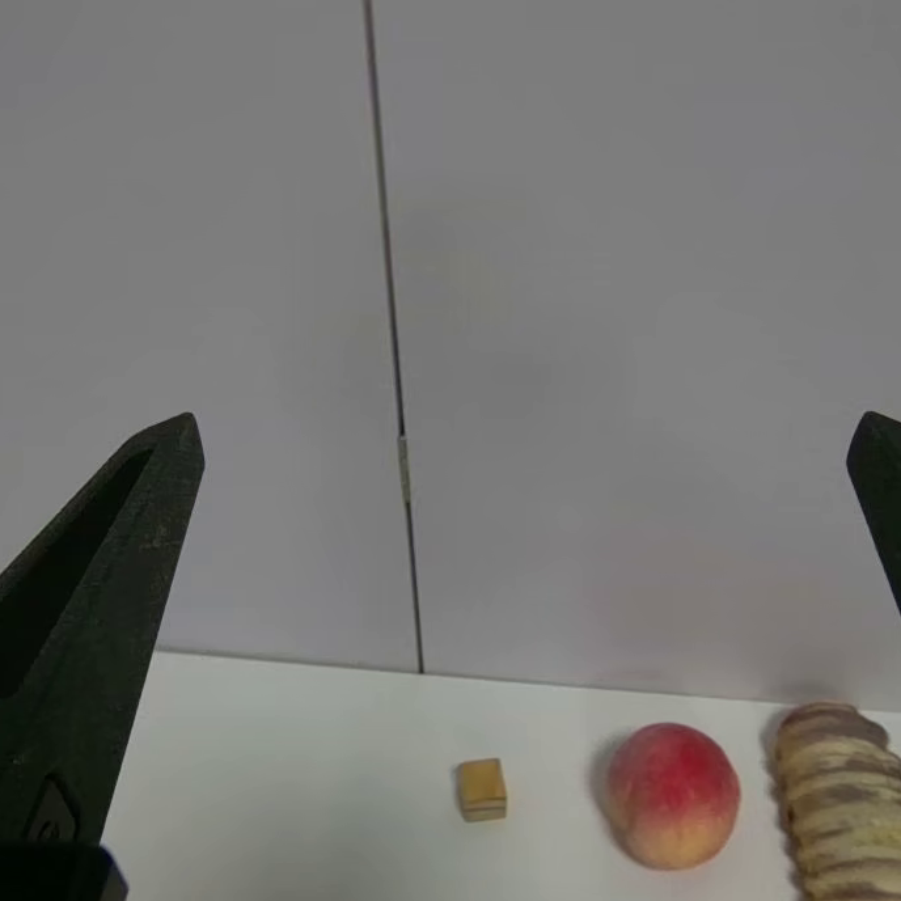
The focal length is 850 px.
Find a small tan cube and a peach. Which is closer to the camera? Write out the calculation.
Small tan cube: pixel (479, 787), depth ≈ 50.0 cm
Peach: pixel (672, 781), depth ≈ 45.4 cm
Comparison: 45.4 < 50.0
Closer: peach
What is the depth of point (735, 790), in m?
0.465
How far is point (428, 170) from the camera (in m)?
0.356
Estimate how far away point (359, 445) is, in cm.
45.9
